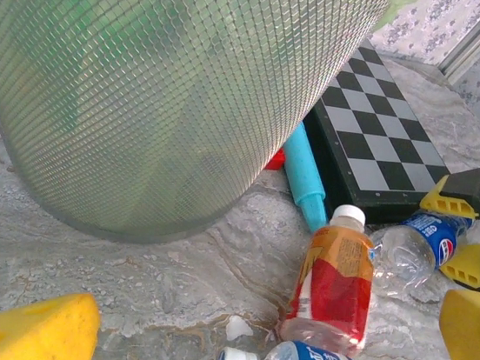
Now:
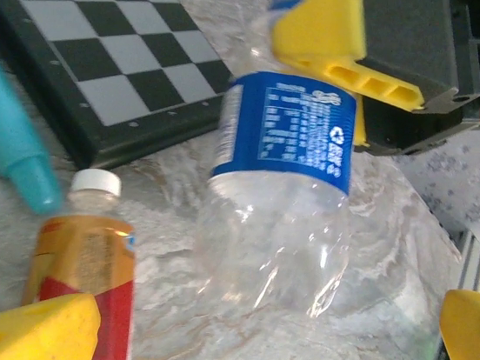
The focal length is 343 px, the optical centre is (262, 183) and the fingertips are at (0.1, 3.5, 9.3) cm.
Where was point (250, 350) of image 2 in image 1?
out of view
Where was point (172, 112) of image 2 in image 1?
[405, 194]
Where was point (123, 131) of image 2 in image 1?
[370, 196]
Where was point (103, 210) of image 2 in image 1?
[355, 229]
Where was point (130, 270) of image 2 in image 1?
[369, 273]
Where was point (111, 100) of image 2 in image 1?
[366, 174]
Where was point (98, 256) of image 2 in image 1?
[351, 253]
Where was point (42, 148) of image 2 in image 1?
[324, 190]
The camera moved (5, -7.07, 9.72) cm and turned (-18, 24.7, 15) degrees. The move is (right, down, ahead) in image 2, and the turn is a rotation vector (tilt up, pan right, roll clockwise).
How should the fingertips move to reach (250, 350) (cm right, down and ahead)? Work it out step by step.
In image 1: out of view, so can't triangulate
Estimated depth ≈ 28.0 cm
Right of the camera ≈ -1.0 cm
Down from the camera ≈ 13.8 cm
From the fingertips = (right, down, depth) − fingertips = (-1.0, 13.8, 28.0) − (0.1, 3.5, 9.3) = (-1.1, 10.3, 18.7) cm
If I closed now, would that point be between the fingertips? no
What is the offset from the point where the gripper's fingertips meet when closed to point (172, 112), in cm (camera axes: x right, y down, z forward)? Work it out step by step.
In image 1: (405, 194)
Lens distortion: small
With the camera's turn undone = (405, 194) rotated by (18, -24.7, -15) degrees = (237, 69)
Shift in x = 237 − 172 = 65 px
Pixels from centre = 237 − 262 = -25 px
Depth = (focal length × move right − pixels from centre × move ahead) / shift = (343 × 5 − (-25) × 9.72) / 65 = (1715 − (-243)) / 65 = 1958 / 65 = 30.1 cm
Right of the camera = (x − centre x) × depth / focal length = (172 − 262) × 30.1 / 343 = -7.9 cm
Down from the camera = (y − centre y) × depth / focal length = (112 − 183) × 30.1 / 343 = -6.2 cm
From the fingertips = (right, down, depth) − fingertips = (-7.9, -6.2, 30.1) − (0.1, 3.5, 9.3) = (-8.0, -9.7, 20.8) cm
If I closed now, would that point be between the fingertips? no
